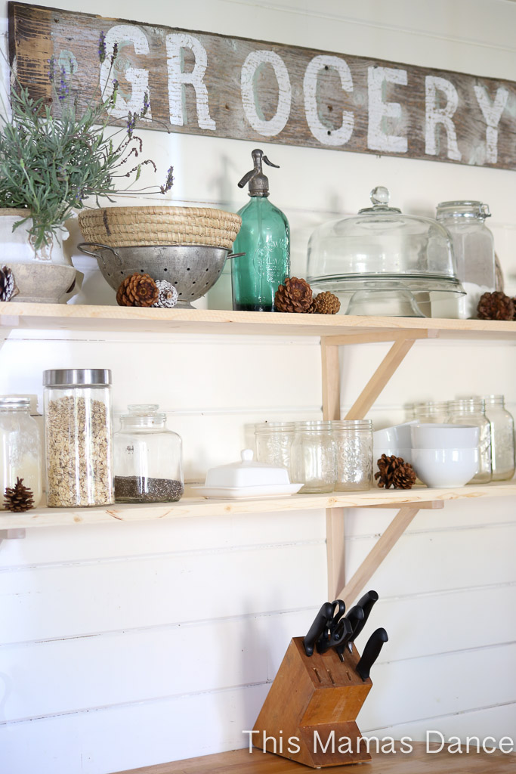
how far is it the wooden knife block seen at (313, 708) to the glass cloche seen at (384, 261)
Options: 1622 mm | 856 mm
856 mm
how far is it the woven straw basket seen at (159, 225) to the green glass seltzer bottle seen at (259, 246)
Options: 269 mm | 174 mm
269 mm
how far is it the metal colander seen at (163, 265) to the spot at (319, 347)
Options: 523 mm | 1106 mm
523 mm
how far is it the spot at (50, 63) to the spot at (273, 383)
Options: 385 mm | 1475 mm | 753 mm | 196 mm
753 mm
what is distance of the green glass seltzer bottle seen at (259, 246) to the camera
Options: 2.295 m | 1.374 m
2.295 m
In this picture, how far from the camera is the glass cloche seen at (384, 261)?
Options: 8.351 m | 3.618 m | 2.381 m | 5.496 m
2.381 m
